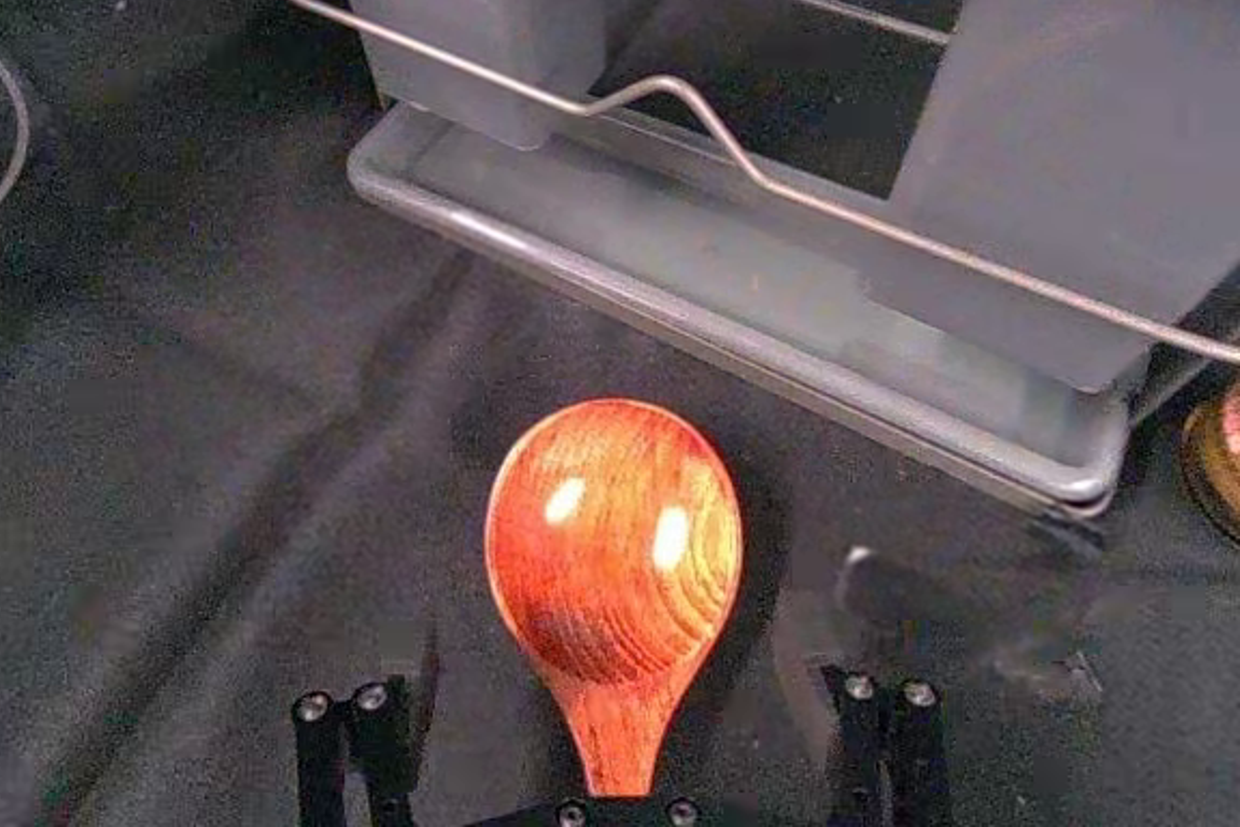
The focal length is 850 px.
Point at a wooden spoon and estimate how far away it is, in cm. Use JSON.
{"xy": [616, 524], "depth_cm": 19.9}
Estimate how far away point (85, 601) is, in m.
0.225
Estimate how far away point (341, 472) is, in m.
0.237
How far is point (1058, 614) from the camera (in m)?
0.205
